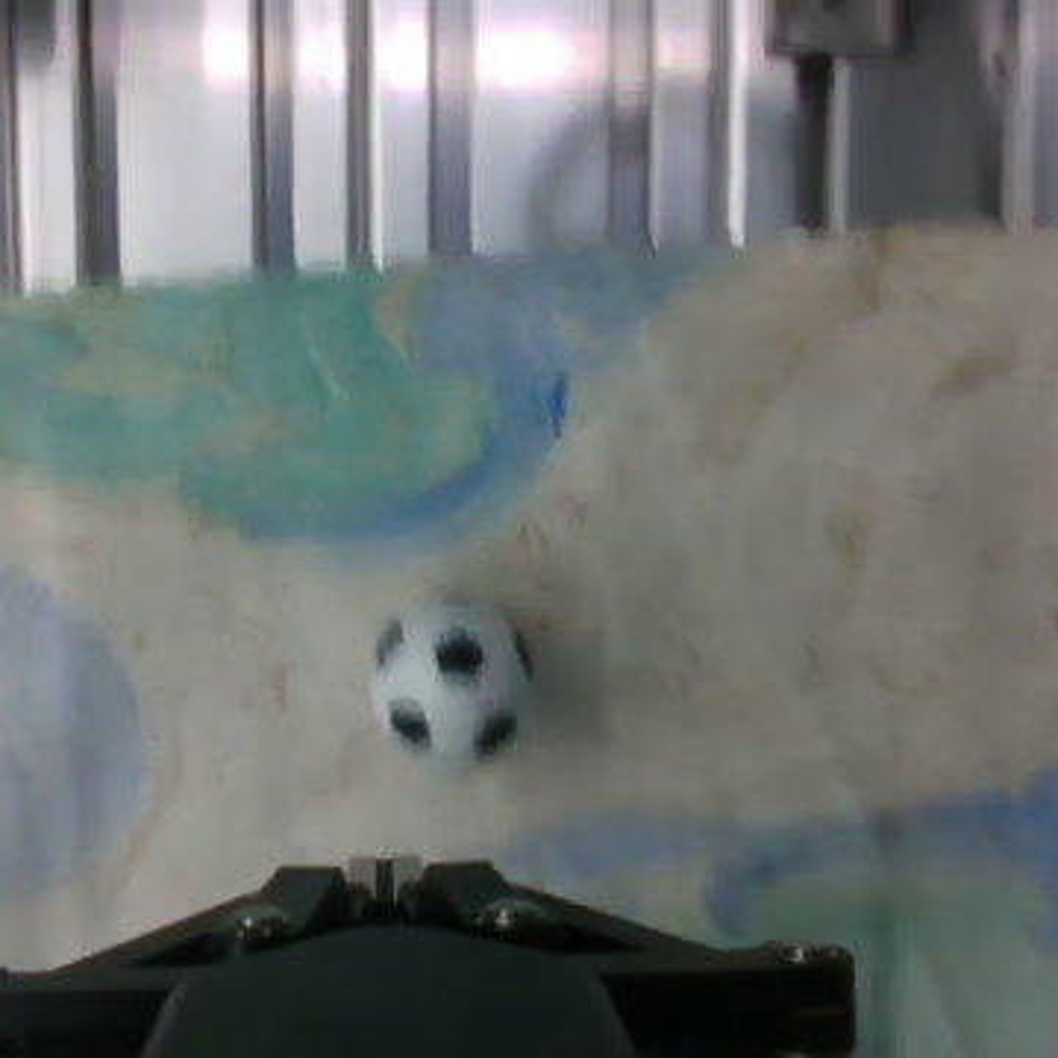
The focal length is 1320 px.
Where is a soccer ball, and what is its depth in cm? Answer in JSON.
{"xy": [448, 686], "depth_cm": 25.9}
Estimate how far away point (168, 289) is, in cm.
28.4
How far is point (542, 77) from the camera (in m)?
0.280
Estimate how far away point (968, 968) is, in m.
0.275
